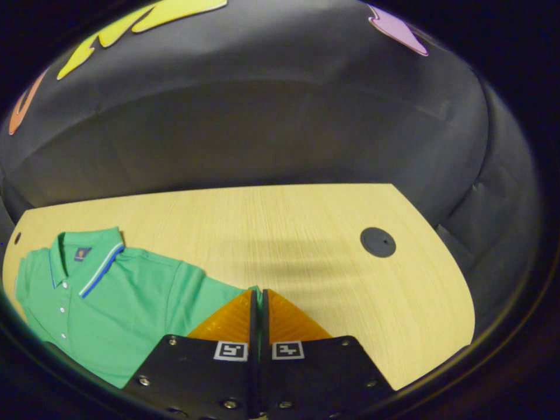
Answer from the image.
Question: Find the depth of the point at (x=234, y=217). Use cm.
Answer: Looking through the camera, the point at (x=234, y=217) is about 23.9 centimeters away.

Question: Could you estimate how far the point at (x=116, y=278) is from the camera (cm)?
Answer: From the viewpoint of this photo, the point at (x=116, y=278) is 13.8 centimeters away.

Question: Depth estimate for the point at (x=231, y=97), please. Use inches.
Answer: Looking through the camera, the point at (x=231, y=97) is about 7.6 inches away.

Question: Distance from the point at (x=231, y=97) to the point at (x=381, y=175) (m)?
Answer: As the crow flies, the point at (x=381, y=175) to the point at (x=231, y=97) is 0.310 meters.

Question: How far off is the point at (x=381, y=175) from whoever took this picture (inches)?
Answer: The range from the camera to the point at (x=381, y=175) is 13.0 inches.

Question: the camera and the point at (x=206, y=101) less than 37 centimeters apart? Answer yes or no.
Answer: yes

